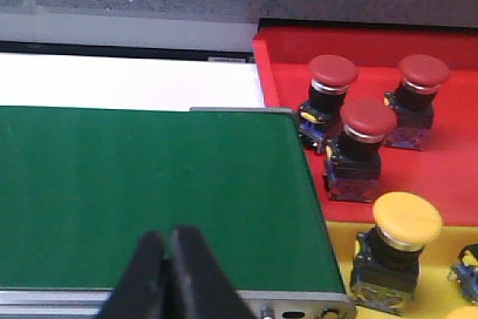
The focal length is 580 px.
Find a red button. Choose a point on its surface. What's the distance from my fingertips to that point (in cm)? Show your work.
Where the fingertips would meet: pixel (179, 275), depth ≈ 11.7 cm
Red button: pixel (336, 72), depth ≈ 44.6 cm
Ahead = object depth - fingertip depth = 44.6 - 11.7 = 32.9 cm
Right of the fingertips ≈ 12.9 cm
Down from the fingertips ≈ -6.6 cm
Distance = √(ahead² + right² + down²) = √(32.9² + 12.9² + (-6.6)²) = 35.9 cm
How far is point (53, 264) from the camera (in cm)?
30.7
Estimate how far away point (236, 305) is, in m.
0.08
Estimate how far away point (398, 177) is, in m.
0.47
